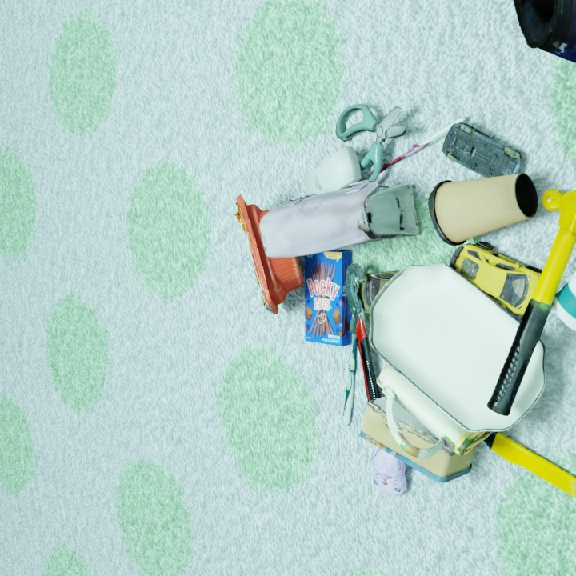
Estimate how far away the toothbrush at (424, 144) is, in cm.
110.0
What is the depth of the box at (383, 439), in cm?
109.1
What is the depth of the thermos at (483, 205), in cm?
99.5
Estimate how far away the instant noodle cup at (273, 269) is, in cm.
121.7
